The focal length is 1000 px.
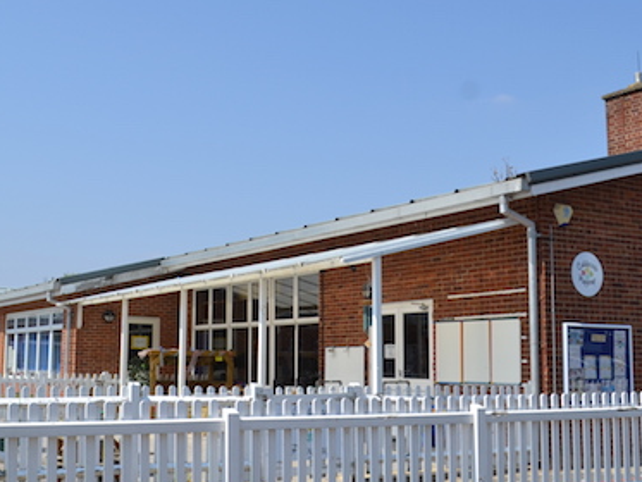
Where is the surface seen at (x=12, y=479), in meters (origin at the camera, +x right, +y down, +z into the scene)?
(-2.01, 1.55, 6.47)

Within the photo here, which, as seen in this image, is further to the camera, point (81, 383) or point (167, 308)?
point (167, 308)

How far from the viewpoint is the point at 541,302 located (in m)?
12.2

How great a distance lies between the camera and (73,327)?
20.3 meters

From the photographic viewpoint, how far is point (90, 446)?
268 inches

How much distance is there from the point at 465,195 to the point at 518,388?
2.42 meters

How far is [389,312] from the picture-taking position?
14853 mm

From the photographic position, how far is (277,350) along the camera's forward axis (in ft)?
57.2

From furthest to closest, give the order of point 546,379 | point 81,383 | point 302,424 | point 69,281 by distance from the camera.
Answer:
point 69,281 → point 81,383 → point 546,379 → point 302,424

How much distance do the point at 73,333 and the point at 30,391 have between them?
5316mm

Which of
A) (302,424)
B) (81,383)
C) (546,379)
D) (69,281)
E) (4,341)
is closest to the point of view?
(302,424)

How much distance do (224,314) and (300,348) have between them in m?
2.69

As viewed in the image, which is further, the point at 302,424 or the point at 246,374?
the point at 246,374

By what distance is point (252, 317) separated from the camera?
59.2ft

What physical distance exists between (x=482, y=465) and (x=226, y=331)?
1095 cm

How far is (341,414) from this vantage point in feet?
26.7

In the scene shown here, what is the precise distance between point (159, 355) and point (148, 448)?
29.8 ft

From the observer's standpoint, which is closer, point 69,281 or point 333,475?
point 333,475

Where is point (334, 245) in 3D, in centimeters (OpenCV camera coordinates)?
(21, 7, 1565)

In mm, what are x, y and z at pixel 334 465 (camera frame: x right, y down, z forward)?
(100, 1716, 7771)

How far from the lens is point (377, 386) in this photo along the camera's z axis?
35.1 ft

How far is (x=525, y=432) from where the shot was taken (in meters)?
8.93

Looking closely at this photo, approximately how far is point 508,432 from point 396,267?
20.0 ft
